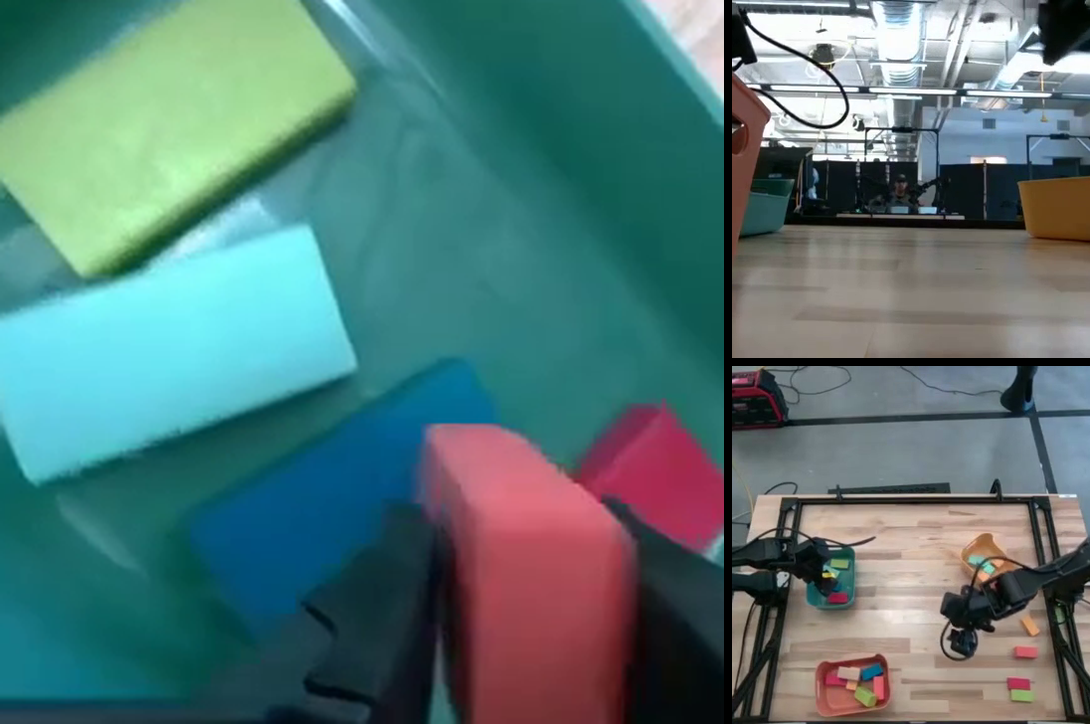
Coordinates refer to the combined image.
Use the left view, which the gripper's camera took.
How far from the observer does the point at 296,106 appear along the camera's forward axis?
0.15m

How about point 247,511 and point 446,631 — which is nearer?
point 446,631

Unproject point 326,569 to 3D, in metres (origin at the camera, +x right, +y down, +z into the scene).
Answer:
(-0.006, 0.039, 0.150)

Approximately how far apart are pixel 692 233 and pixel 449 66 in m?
0.06

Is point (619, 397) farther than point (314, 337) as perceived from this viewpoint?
Yes

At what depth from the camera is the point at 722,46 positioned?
18.4 cm

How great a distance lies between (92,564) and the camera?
6.16 inches

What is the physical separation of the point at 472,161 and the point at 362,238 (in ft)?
0.09

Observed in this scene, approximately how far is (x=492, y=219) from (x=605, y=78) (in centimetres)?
4.0

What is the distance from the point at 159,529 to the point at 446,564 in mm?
86

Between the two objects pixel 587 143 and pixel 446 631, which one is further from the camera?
pixel 587 143

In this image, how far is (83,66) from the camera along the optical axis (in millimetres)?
144

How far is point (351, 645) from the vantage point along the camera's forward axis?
2.59 inches

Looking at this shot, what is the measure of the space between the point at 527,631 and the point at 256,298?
89mm

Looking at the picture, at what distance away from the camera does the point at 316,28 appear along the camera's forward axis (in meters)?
0.15

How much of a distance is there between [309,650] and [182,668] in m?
0.10

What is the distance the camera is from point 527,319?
0.571 ft

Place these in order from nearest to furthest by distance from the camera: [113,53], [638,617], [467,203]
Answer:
[638,617]
[113,53]
[467,203]

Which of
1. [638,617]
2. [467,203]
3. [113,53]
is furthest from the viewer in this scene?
[467,203]

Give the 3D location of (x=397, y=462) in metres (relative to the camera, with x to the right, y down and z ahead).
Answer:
(0.007, 0.019, 0.152)

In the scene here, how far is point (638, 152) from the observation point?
5.78 inches

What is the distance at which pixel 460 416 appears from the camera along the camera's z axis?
0.15 meters

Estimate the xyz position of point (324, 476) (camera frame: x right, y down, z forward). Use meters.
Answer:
(-0.007, 0.021, 0.150)
